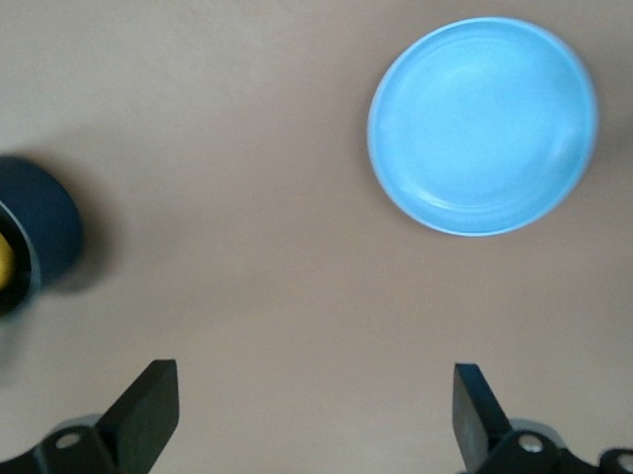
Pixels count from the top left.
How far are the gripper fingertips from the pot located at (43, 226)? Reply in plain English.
Close to 432 mm.
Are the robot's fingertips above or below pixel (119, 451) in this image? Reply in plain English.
In the image, the robot's fingertips are above pixel (119, 451).
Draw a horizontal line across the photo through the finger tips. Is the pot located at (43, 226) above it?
Yes.
